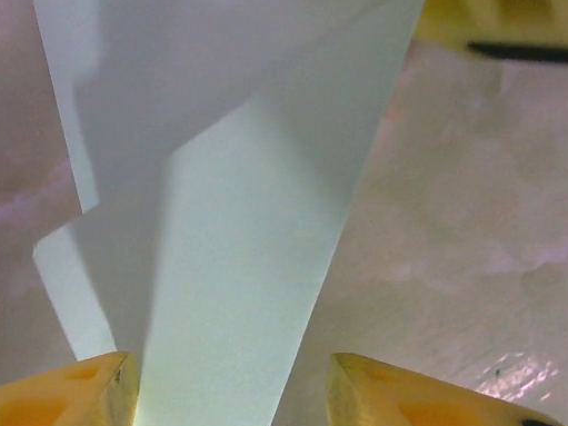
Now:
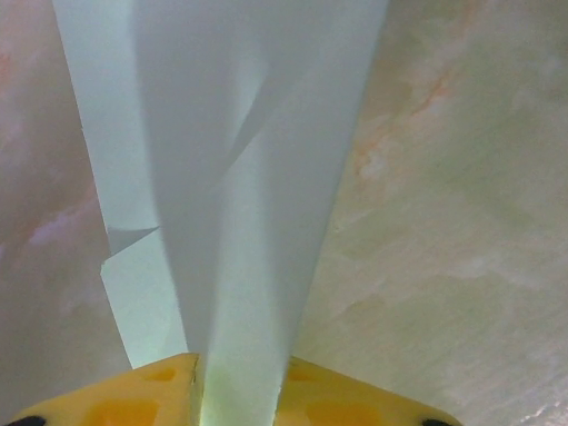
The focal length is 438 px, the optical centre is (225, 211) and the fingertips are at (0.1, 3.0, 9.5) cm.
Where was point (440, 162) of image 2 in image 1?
[383, 177]
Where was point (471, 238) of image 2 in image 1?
[403, 247]
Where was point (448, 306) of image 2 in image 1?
[379, 306]
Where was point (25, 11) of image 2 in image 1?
out of view
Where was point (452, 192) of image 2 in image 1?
[391, 205]
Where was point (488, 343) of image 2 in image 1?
[409, 338]
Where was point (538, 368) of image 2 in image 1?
[447, 361]
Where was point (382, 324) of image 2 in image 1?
[322, 320]
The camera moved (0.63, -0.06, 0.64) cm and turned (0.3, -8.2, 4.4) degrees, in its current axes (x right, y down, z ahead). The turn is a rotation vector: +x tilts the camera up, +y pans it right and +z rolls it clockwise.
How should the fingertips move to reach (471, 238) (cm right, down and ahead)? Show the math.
In image 1: (403, 247)
Lens distortion: small, but there's too little parallax to triangulate reliably
Estimated depth ~ 10.2 cm
Right of the camera = (x - centre x) * depth / focal length = (471 - 225) * 10.2 / 438 = 5.7 cm
Down from the camera = (y - centre y) * depth / focal length = (238 - 211) * 10.2 / 438 = 0.6 cm
Offset = (right, down, depth) - fingertips = (5.7, 0.6, 10.2) - (0.1, 3.0, 9.5) = (5.6, -2.4, 0.7) cm
Between the fingers? no
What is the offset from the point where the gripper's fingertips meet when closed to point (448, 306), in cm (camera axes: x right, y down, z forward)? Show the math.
In image 1: (379, 306)
Lens distortion: small
With the camera's turn undone = (379, 306) rotated by (-0.3, 8.2, -4.4) degrees = (461, 299)
Parallax in x = 461 - 448 = 13 px
Pixels from centre = 461 - 225 = 236 px
Depth = (focal length * move right - pixels from centre * move ahead) / parallax = (438 * 0.63 - 236 * 0.64) / 13 = (275.94 - 151.04) / 13 = 124.9 / 13 = 9.6 cm
Right of the camera = (x - centre x) * depth / focal length = (448 - 225) * 9.6 / 438 = 4.9 cm
Down from the camera = (y - centre y) * depth / focal length = (306 - 211) * 9.6 / 438 = 2.1 cm
Offset = (right, down, depth) - fingertips = (4.9, 2.1, 9.6) - (0.1, 3.0, 9.5) = (4.8, -0.9, 0.1) cm
Between the fingers? maybe
